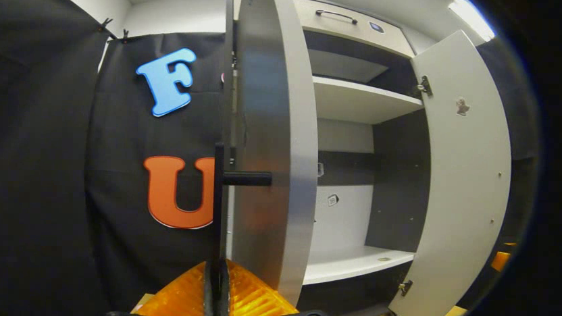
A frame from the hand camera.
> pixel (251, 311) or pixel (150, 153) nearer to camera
pixel (251, 311)
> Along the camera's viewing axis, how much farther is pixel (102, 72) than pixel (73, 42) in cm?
21.0 centimetres
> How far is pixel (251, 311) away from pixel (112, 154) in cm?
78.9 centimetres
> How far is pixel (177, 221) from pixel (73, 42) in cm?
90.2 centimetres
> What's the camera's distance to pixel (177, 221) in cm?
64.3 centimetres
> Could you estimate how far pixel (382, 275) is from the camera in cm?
29.1 centimetres
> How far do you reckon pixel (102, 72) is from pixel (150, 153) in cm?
50.2 centimetres
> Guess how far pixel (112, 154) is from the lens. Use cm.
59.4 centimetres
